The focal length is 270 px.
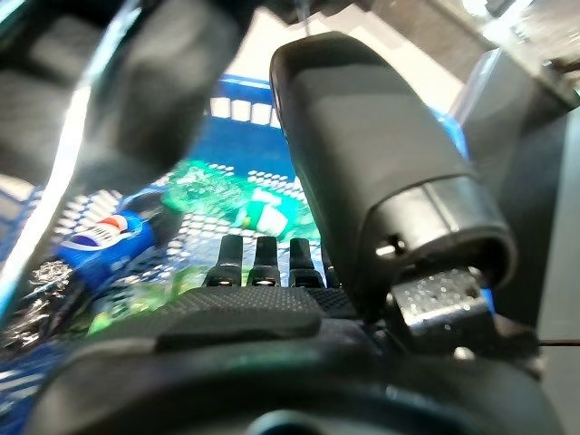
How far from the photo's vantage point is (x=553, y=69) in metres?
0.860

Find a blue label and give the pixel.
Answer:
[117,232]

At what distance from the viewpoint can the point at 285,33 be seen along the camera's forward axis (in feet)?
2.551
